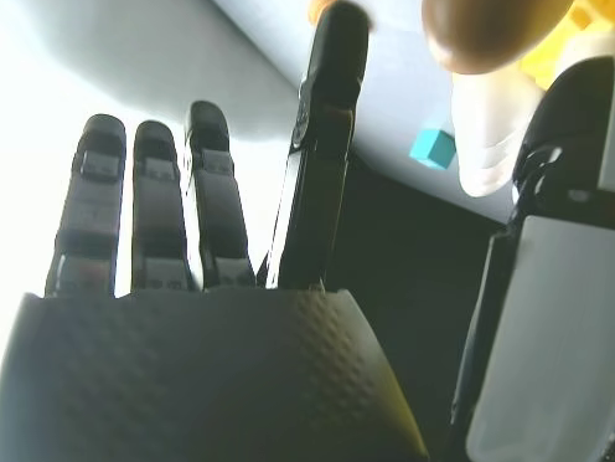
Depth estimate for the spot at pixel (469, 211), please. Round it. approximately 66 centimeters
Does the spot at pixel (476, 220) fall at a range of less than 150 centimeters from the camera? yes
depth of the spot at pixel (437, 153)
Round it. approximately 37 centimeters
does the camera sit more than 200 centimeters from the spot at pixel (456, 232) no
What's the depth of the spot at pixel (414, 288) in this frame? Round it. approximately 65 centimeters
